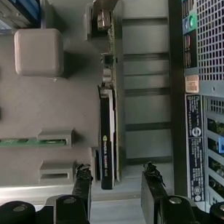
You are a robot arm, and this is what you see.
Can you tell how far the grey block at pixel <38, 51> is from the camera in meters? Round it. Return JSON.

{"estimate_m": 0.17}

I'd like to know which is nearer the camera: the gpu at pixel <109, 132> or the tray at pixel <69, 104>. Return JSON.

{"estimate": "gpu"}

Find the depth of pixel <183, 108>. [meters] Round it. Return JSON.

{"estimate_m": 0.32}

